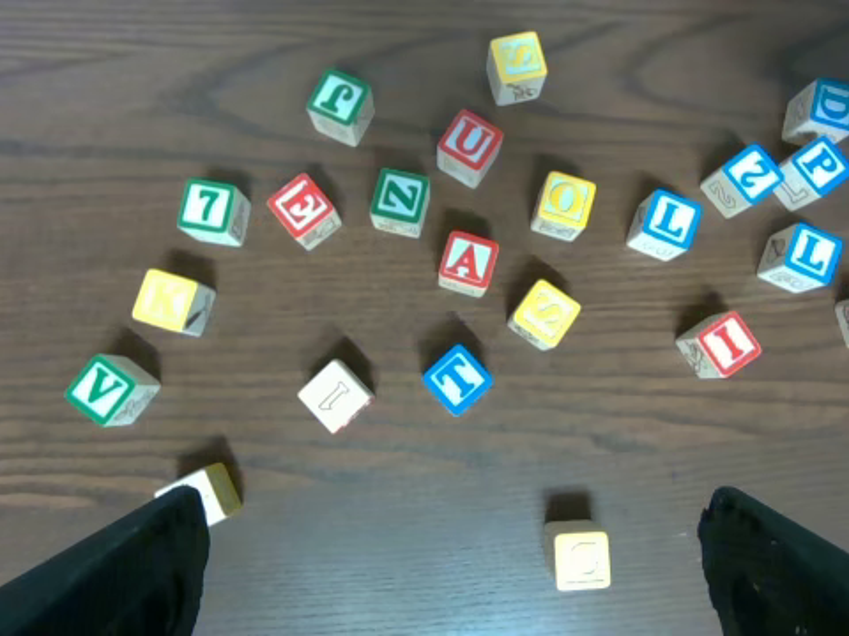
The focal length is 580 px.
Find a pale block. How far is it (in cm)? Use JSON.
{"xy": [333, 394], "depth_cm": 32.3}
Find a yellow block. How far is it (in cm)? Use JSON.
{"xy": [165, 301], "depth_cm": 32.6}
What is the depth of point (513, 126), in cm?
38.0
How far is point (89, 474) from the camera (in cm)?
34.1
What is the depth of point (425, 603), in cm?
33.9
